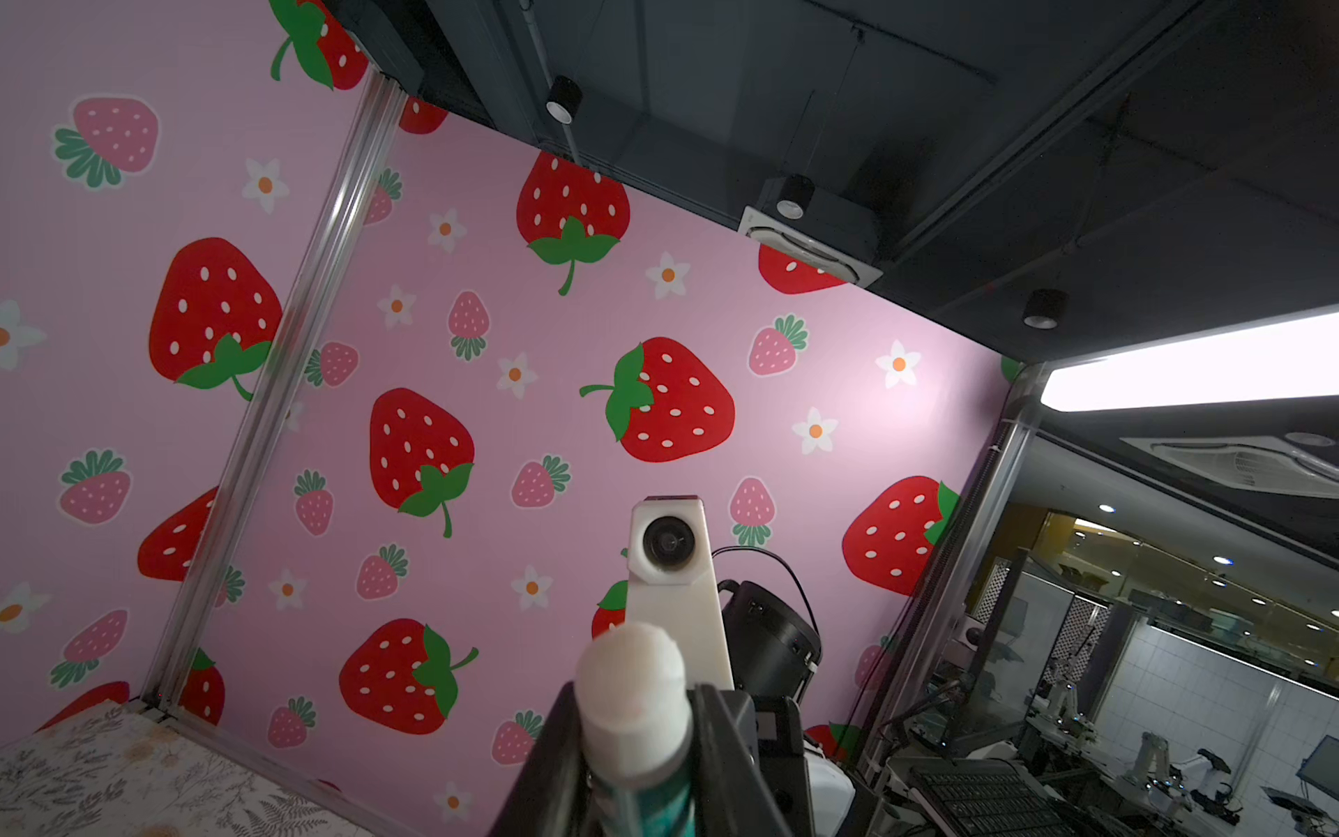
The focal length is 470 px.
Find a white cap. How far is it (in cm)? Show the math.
Position in the image: (634, 707)
Opposite edges: (578, 709), (685, 694)
Size in pixels = √((685 - 578)² + (709 - 694)²) = 108 px
Actual size ≈ 1.6 cm
Distance from the camera = focal length · actual size / size in pixels = 470 · 1.6 / 108 = 7.0 cm
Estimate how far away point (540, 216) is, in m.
0.68
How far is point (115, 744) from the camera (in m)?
0.59
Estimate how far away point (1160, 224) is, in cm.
211.9
